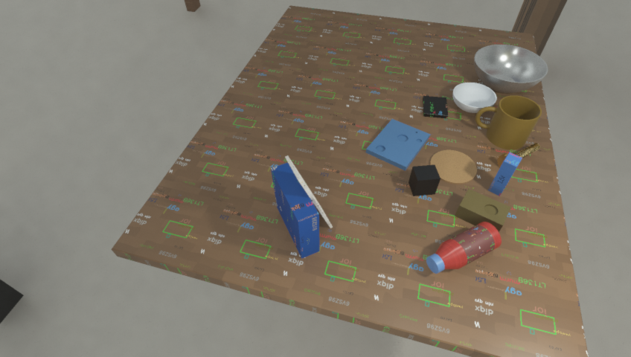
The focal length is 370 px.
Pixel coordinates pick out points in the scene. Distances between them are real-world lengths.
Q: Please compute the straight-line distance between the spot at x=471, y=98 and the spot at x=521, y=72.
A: 0.182 m.
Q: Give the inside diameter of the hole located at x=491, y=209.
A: 0.024 m.
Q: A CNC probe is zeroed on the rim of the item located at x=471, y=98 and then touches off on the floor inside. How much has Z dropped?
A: 0.035 m.
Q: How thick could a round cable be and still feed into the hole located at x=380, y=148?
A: 0.021 m.
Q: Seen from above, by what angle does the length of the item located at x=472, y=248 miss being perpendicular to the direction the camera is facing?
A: 27 degrees.
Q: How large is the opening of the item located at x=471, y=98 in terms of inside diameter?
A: 0.095 m.
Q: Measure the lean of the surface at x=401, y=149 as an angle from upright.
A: 90 degrees.
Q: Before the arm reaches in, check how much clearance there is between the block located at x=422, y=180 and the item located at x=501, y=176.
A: 0.108 m.
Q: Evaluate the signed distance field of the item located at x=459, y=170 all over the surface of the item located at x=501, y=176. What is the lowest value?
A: 0.036 m.
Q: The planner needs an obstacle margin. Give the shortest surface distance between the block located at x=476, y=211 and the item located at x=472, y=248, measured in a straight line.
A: 0.013 m.
